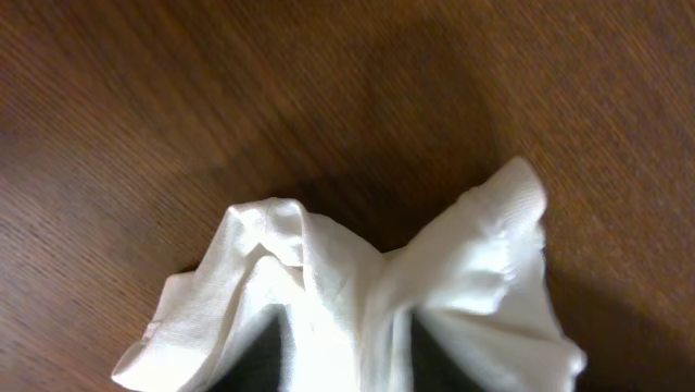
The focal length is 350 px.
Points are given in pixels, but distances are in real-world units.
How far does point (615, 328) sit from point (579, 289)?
1.19 inches

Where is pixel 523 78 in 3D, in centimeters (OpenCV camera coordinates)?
(6.6, -4.5, 13.4)

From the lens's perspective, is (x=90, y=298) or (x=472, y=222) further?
(x=90, y=298)

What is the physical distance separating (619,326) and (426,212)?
111mm

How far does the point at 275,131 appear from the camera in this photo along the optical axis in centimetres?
13.0

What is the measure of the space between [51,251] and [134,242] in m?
0.031

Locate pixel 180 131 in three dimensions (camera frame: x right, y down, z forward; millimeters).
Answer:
(-61, -23, 127)

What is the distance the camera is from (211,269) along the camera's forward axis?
0.400 feet

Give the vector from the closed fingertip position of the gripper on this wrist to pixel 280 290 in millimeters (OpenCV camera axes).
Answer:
(-22, -3, 22)

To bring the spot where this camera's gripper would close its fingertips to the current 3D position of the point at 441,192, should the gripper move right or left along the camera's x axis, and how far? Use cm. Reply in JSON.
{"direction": "right", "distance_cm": 3.8}

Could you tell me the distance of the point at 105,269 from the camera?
136mm

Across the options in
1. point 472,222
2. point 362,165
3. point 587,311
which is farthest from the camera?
point 587,311

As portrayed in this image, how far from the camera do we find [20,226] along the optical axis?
0.426 ft

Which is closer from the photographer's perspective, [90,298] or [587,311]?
[90,298]

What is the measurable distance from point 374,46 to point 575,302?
141mm

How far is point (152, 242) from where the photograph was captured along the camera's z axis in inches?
5.34

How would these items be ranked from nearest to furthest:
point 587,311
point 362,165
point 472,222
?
point 472,222
point 362,165
point 587,311

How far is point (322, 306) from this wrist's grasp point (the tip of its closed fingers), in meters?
0.013

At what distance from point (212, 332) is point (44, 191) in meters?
0.081

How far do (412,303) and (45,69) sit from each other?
144 millimetres

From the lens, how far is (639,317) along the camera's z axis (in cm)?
16.2

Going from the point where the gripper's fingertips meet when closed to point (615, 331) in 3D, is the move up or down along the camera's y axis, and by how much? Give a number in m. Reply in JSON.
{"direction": "down", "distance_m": 0.029}

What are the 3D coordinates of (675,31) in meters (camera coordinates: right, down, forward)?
(0.126, -0.063, 0.135)

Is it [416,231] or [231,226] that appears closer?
[231,226]

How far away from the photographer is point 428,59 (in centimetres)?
12.9

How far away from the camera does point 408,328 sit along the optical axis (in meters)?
0.076

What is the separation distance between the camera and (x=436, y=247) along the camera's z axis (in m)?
0.113
